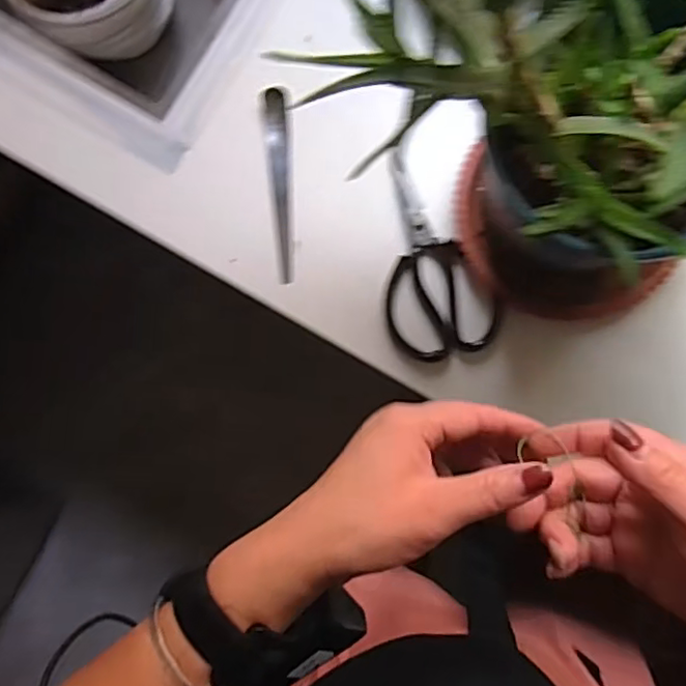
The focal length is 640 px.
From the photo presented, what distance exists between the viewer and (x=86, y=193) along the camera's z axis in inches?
23.56

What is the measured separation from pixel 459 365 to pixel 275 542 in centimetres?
30.0

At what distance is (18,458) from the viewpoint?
4.709 feet

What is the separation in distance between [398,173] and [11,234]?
3.510 feet

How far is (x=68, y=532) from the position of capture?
1.491 metres

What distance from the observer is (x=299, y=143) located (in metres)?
0.577

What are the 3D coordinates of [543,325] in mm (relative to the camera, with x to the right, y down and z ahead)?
(171, -15, 541)

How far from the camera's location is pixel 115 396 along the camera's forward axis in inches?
61.65

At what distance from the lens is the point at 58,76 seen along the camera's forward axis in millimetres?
613

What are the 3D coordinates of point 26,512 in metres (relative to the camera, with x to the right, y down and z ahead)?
(-0.715, 0.383, 1.435)

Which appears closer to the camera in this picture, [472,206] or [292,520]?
[292,520]

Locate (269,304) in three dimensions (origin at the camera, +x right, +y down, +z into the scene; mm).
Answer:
(-66, -35, 573)

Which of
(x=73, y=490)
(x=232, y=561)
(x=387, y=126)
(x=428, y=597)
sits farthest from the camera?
(x=73, y=490)

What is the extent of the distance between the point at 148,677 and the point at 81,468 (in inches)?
52.97

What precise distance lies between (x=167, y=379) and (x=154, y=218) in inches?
43.31

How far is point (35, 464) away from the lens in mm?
1456

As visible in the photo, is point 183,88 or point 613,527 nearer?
point 613,527

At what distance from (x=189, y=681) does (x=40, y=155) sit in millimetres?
503

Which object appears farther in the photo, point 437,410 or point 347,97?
point 347,97

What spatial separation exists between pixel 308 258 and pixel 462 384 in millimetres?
177

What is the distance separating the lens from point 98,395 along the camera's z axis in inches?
60.88

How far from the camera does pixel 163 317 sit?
1589mm

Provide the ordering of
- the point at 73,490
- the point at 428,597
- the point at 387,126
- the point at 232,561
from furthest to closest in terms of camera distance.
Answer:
the point at 73,490
the point at 387,126
the point at 428,597
the point at 232,561
